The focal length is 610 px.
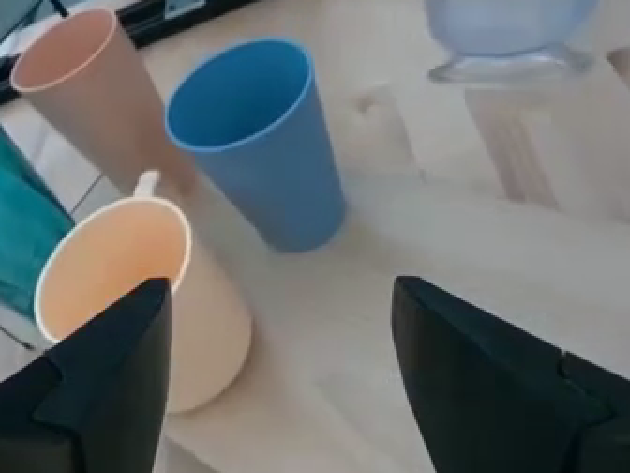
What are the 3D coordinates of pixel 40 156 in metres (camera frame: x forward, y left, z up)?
(0.602, 0.289, 0.083)

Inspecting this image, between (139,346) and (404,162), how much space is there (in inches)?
14.78

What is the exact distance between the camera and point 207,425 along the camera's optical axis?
0.312 metres

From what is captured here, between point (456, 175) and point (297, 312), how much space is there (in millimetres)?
154

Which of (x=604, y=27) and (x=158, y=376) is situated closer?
(x=158, y=376)

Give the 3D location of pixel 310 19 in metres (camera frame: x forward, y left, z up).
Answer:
(0.585, 0.006, 0.211)

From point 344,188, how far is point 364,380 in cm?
12.5

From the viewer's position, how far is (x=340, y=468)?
280 millimetres

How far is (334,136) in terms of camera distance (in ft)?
1.559

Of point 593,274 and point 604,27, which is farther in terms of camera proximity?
point 604,27

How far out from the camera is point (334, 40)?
1.805 ft

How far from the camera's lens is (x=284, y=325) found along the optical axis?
33.3 cm

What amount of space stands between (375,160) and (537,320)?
0.613 feet

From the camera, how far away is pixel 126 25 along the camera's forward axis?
0.690 meters

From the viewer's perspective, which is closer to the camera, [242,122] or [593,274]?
[593,274]

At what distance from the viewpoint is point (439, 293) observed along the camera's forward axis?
0.102 meters

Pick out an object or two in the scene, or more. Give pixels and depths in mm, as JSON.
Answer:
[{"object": "orange mug", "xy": [210, 329], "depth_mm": 284}, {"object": "blue cup", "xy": [263, 141], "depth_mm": 277}]

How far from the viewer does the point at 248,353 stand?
0.329 metres
